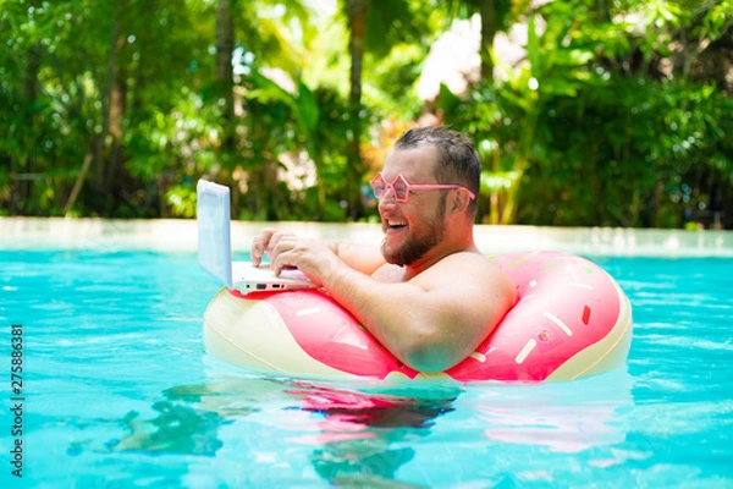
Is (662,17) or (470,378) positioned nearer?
(470,378)

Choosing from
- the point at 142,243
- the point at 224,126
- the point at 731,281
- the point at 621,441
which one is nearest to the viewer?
the point at 621,441

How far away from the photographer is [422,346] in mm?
2939

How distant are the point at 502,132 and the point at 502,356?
357 inches

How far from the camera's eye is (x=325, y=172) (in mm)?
12570

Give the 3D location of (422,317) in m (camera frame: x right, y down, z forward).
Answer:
(0.17, 0.22, 2.91)

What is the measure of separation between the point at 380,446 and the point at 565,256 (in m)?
1.49

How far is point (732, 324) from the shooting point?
5242 millimetres

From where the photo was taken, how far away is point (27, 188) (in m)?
13.1

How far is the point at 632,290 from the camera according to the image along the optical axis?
6.89 meters

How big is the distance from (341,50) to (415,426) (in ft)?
81.3

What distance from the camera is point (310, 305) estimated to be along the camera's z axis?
330cm

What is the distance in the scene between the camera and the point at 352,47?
522 inches

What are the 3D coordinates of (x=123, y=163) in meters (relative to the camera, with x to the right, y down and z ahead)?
(-3.57, -1.20, 14.33)

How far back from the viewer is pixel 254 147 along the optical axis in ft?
40.9

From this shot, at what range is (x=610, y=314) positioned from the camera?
346 centimetres

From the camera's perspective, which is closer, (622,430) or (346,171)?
(622,430)

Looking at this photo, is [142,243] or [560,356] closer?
[560,356]

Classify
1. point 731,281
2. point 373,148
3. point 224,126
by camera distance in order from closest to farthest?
point 731,281, point 224,126, point 373,148

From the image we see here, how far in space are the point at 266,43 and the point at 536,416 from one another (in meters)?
17.0

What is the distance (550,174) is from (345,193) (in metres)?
2.80

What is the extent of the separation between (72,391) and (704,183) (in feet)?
40.9

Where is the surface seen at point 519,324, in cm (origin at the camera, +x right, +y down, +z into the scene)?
(51, 27, 324)
